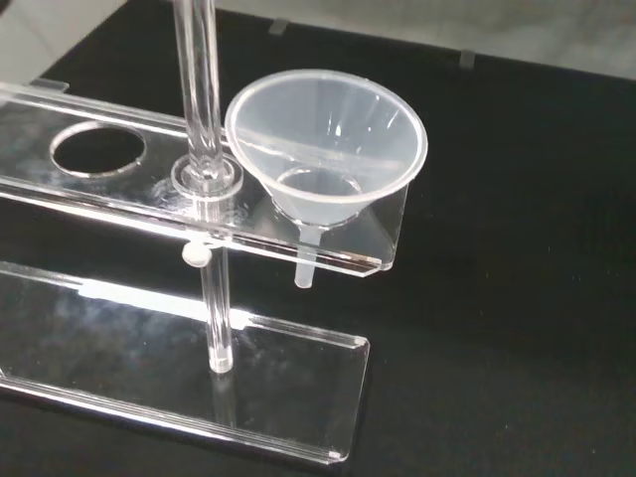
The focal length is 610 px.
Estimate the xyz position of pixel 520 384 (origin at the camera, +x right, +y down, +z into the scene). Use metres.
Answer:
(0.143, 0.104, 0.437)

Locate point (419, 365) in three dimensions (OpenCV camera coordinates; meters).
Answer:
(0.072, 0.092, 0.442)

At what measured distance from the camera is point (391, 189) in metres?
0.25

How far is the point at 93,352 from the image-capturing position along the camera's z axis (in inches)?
16.88

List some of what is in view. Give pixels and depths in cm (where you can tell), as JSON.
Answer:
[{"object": "funnel", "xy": [326, 145], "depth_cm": 29.7}, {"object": "upright clear rod", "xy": [201, 89]}]

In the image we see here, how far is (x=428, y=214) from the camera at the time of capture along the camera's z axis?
0.56 meters

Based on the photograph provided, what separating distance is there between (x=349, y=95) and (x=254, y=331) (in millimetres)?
221

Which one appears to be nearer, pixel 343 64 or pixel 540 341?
pixel 540 341

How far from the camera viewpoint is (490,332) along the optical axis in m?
0.47

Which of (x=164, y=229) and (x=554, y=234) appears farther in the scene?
(x=554, y=234)

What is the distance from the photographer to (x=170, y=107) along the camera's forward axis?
25.75 inches

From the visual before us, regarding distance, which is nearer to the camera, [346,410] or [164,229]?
[164,229]

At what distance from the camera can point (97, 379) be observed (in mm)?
415

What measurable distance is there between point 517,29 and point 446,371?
841 mm

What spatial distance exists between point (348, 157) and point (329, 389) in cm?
19.1

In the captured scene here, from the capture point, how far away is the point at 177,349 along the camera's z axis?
43.4 centimetres

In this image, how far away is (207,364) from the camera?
1.399 feet

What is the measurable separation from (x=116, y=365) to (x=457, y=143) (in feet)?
1.33
